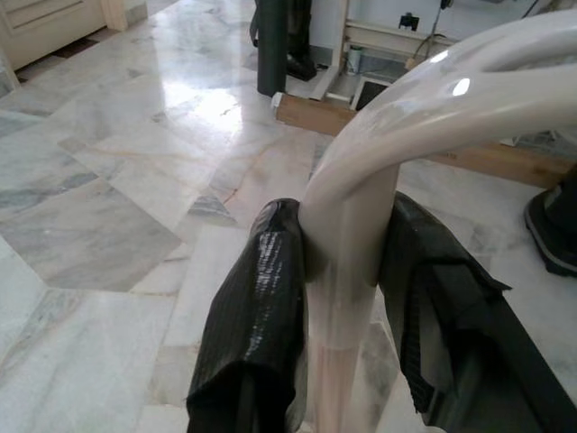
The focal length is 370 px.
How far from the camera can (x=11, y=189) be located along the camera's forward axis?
108.3 centimetres

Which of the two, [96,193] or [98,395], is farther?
[96,193]

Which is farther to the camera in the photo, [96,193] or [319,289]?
[96,193]

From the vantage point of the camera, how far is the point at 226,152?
49.53 inches

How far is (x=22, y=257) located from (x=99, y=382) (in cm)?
42.1

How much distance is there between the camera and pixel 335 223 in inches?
2.98

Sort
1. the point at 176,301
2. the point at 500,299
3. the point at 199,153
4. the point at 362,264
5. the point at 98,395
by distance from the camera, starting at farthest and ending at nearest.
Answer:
the point at 199,153 > the point at 176,301 > the point at 98,395 > the point at 362,264 > the point at 500,299

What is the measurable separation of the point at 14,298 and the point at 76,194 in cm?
34.4

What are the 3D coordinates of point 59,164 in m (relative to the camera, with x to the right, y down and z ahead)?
(-0.738, -0.158, 1.170)

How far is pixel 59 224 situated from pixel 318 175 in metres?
1.131

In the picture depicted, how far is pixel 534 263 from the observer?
100.0cm

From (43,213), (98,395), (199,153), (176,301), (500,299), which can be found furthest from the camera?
(199,153)

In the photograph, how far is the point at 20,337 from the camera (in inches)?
31.36

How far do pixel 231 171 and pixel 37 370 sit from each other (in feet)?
2.361

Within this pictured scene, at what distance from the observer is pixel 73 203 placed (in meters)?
1.060

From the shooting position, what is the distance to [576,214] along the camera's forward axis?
924mm

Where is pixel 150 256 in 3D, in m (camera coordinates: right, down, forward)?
(-0.363, 0.113, 0.954)

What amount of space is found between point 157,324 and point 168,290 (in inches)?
3.39

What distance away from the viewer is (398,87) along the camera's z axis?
0.070 m

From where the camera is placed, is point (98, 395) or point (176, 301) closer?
point (98, 395)

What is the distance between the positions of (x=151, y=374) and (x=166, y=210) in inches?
18.32

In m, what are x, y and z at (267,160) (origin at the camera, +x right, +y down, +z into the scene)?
(-0.074, -0.181, 1.245)

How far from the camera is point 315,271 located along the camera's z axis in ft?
0.288
